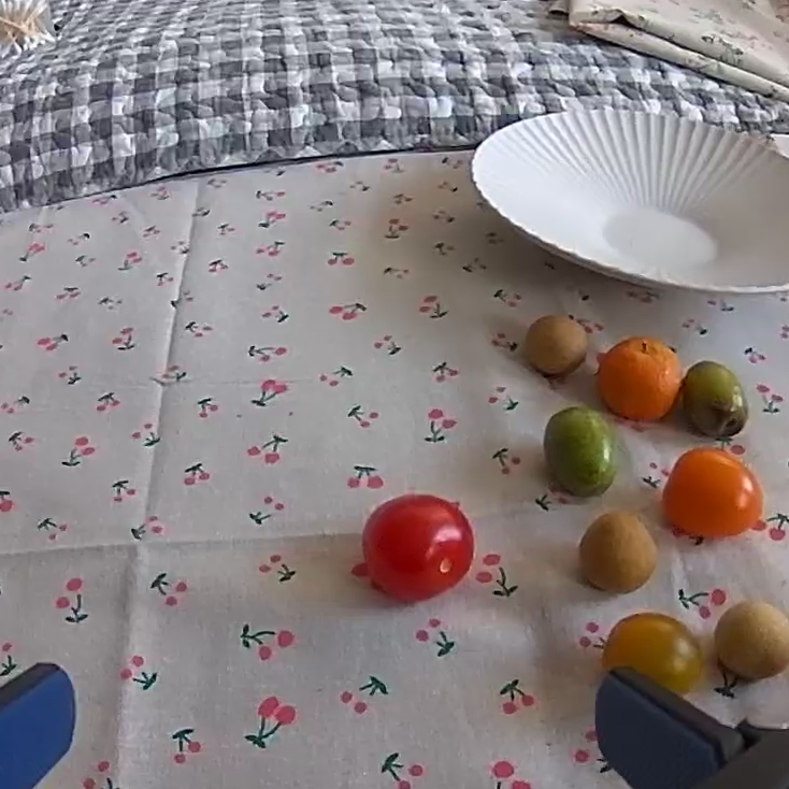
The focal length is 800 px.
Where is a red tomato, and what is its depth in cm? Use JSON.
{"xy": [418, 545], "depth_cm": 26.1}
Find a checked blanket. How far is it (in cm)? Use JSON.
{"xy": [238, 51], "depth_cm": 52.4}
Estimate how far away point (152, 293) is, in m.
0.423
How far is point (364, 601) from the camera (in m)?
0.277
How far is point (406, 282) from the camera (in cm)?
40.5
